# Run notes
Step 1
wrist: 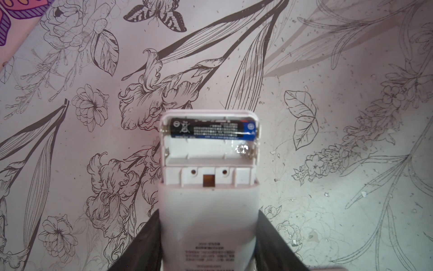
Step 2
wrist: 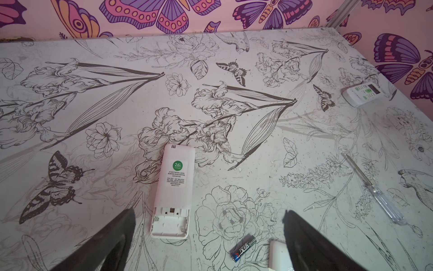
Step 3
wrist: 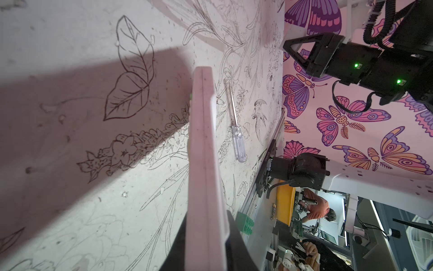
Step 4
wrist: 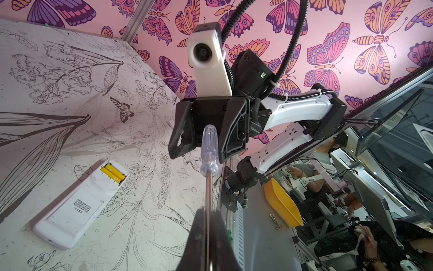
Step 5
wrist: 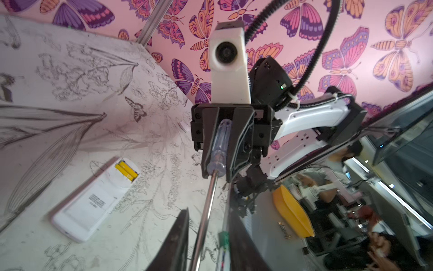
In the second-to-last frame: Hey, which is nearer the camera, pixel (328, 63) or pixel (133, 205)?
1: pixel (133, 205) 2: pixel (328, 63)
1

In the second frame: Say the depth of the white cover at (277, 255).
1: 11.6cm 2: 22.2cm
2

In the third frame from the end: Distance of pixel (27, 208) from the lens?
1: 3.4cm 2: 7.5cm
2

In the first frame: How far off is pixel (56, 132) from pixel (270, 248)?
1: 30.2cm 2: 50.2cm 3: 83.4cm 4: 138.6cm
1

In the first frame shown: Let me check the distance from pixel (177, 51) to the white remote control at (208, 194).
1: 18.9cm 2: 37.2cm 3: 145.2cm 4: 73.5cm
1

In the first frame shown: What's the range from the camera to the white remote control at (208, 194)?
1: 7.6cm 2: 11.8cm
1

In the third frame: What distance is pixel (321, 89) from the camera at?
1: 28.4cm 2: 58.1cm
2

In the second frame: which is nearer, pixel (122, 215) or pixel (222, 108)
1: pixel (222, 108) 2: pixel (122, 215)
2

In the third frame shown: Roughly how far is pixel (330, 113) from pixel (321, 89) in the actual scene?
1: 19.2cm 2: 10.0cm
2

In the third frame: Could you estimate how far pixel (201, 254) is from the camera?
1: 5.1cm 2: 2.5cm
1

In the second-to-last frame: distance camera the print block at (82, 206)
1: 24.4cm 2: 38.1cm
1

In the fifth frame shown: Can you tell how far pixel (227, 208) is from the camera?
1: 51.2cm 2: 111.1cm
1

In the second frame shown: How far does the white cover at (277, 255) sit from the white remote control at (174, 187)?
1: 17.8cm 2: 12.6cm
1

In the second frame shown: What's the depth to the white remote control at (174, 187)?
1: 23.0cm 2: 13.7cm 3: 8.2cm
1

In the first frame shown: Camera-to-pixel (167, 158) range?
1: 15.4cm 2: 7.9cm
2

